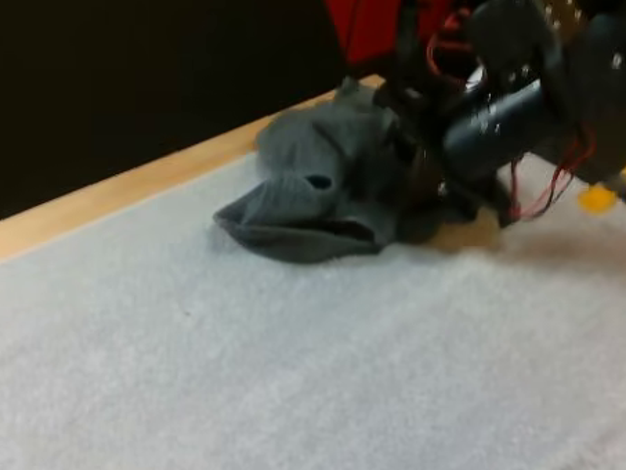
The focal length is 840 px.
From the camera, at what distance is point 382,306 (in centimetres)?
59.1

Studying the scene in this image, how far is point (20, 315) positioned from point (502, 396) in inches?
12.43

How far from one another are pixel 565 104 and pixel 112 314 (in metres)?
0.326

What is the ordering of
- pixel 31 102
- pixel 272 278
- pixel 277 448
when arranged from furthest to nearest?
pixel 31 102 → pixel 272 278 → pixel 277 448

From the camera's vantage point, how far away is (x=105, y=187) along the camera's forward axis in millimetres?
663

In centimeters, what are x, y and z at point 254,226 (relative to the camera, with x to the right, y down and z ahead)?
(-4.1, -0.6, 60.5)

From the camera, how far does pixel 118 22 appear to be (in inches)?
36.92

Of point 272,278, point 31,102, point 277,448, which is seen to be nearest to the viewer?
point 277,448

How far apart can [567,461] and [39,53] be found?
2.214 ft

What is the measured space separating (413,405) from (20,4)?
0.595 meters

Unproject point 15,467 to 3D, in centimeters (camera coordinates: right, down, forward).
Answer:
(-16.4, 12.9, 48.3)

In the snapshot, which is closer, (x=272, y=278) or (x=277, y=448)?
(x=277, y=448)

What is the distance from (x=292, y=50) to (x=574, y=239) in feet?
1.809

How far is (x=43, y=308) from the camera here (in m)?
0.569

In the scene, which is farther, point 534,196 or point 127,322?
point 534,196

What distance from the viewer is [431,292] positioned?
60.6cm

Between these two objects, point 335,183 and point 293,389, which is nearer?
point 293,389

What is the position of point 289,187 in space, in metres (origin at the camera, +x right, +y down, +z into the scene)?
(-0.018, -0.036, 0.637)

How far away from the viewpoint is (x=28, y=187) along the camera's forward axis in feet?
3.184

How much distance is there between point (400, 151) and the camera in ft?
2.199

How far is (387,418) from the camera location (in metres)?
0.516

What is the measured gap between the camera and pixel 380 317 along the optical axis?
22.91 inches

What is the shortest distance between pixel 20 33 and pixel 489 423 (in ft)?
2.067
